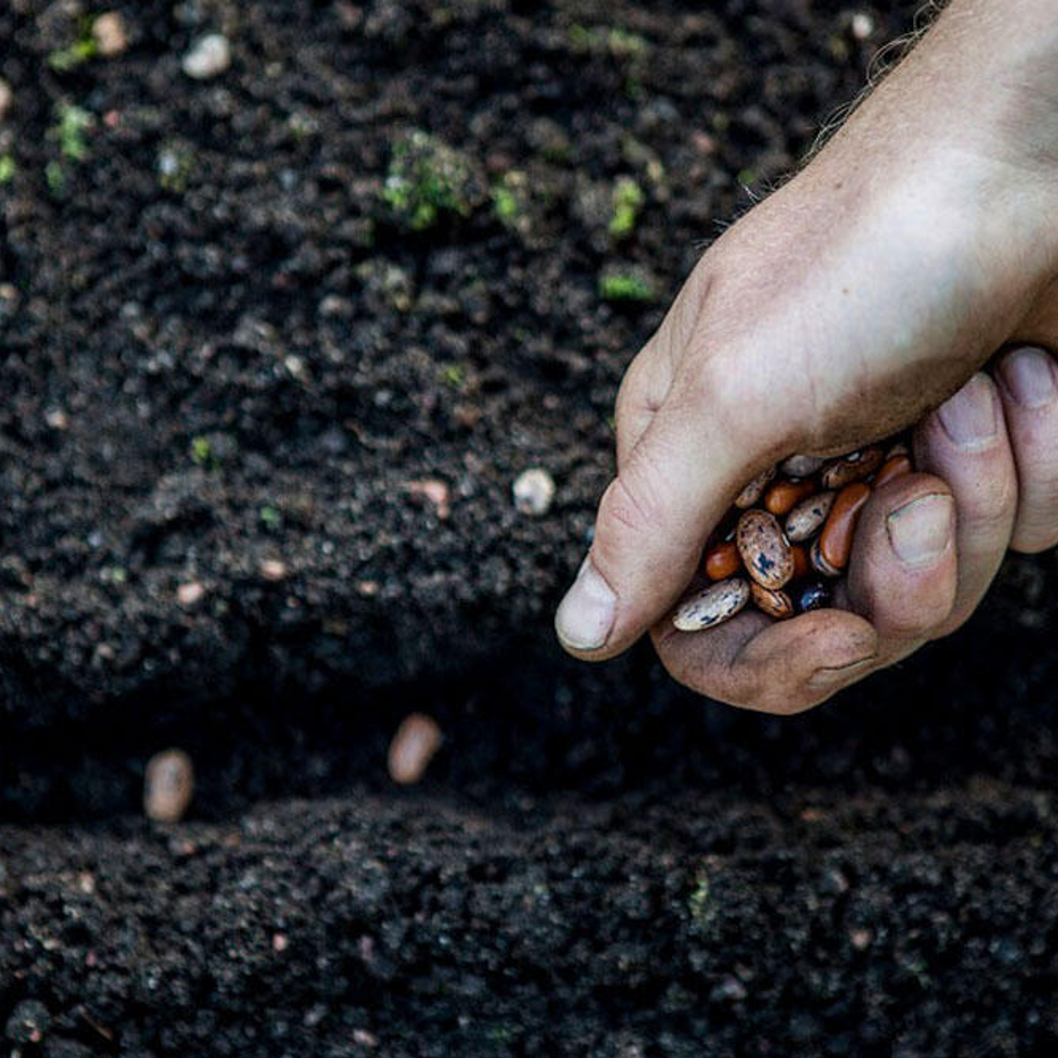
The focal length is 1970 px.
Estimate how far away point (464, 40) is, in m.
0.473
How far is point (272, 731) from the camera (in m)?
0.469
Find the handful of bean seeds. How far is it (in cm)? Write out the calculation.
Position in the image: (790, 536)
Endpoints: (680, 629), (901, 442)
Span in the image = √((901 - 680)² + (629 - 442)²) = 289 px
True span ≈ 6.0 cm
Distance = focal length · true span / span in the image = 1970 · 6.0 / 289 = 40.9 cm
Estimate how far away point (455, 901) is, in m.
0.438
